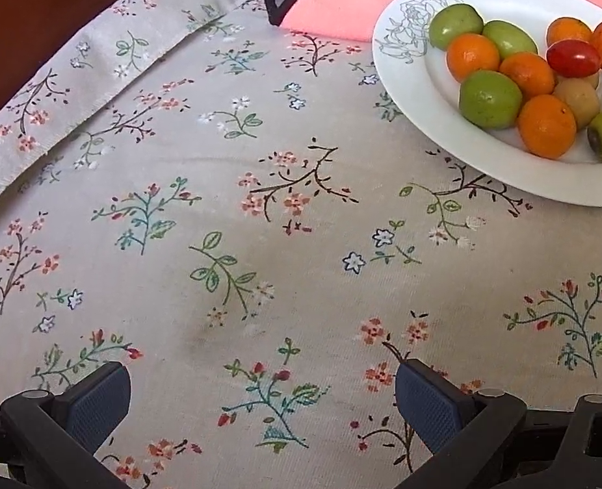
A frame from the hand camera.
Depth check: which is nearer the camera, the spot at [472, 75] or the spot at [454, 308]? The spot at [454, 308]
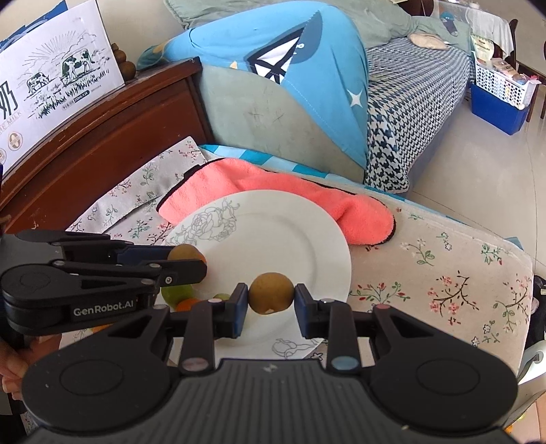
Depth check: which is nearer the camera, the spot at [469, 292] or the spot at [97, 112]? The spot at [469, 292]
